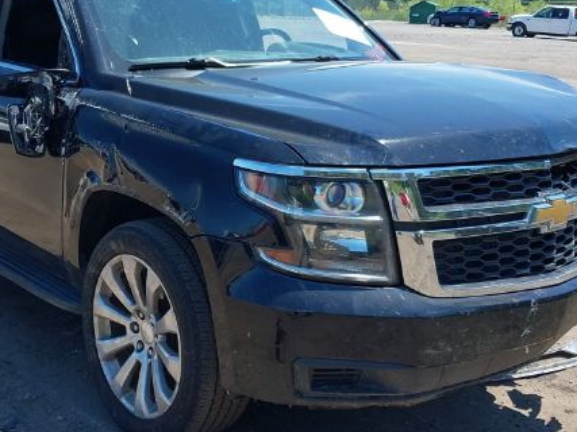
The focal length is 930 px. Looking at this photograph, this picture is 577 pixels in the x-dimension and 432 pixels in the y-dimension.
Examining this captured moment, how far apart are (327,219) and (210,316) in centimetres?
58

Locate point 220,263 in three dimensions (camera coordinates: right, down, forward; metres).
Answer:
(-0.24, 0.17, 3.27)

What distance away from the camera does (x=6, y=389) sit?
14.2ft

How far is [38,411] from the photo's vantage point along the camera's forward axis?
13.5 feet

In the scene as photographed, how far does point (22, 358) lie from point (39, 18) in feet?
5.71

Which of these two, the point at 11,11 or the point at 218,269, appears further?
the point at 11,11

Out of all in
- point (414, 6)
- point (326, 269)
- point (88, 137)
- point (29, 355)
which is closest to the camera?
point (326, 269)

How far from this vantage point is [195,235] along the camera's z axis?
11.0 feet

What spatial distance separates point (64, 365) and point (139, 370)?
0.95 metres

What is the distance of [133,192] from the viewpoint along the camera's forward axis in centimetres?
364

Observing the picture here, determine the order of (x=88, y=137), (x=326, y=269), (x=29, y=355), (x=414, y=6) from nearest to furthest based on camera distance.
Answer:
1. (x=326, y=269)
2. (x=88, y=137)
3. (x=29, y=355)
4. (x=414, y=6)

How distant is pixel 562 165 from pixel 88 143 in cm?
191

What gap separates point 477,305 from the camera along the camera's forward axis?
329cm

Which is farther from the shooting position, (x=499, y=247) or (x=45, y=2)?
(x=45, y=2)

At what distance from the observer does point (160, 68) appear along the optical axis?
165 inches

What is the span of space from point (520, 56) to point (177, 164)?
32295 mm

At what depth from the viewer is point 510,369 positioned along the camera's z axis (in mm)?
3535

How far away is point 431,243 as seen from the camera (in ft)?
10.7

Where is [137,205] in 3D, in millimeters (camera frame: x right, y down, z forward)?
(-632, -43, 3848)

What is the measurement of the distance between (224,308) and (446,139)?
971 mm

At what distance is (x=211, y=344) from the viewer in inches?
133

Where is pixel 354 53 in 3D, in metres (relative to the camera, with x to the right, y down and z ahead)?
(0.34, -0.86, 4.95)
